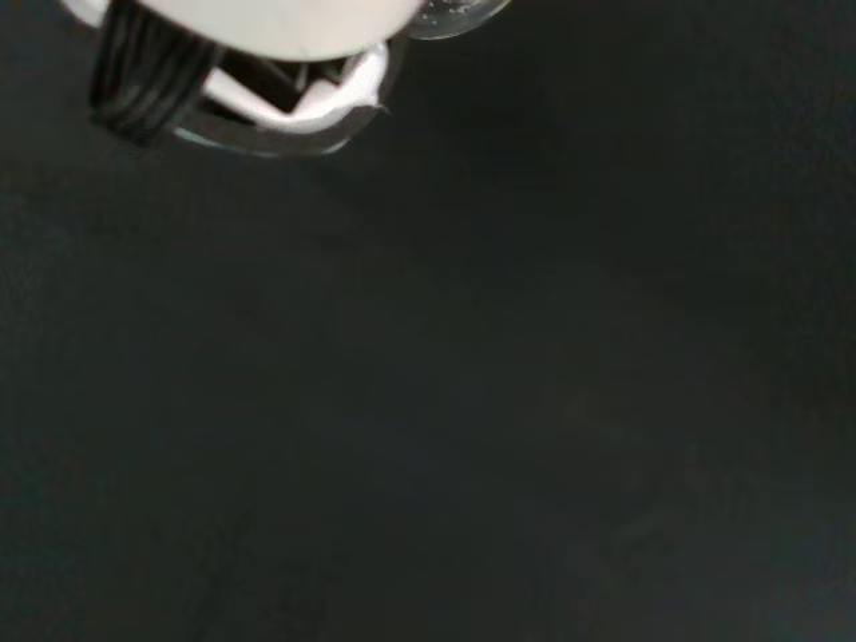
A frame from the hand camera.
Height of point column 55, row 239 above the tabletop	0.000 m
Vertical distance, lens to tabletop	0.309 m
